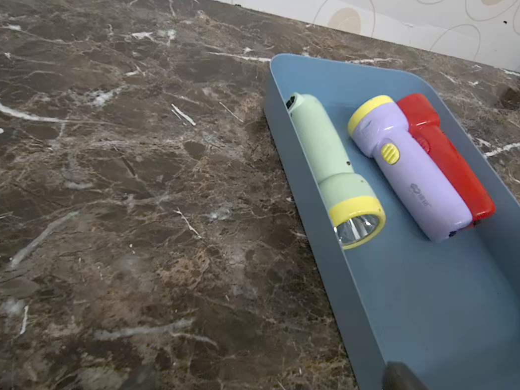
Pushing the lilac torch rightward: does that bring it nearer the image centre?
No
Turned upside down by a half turn, would the image show the pale green flashlight in its left half?
Yes
If this photo were printed on thin paper and viewed from the back against a light, which side would the blue-grey storage box at (434,305) be on, right or left?
Left
What sign is the lilac torch's horizontal offset from centre if leftward counts as positive, positive or negative?
Negative
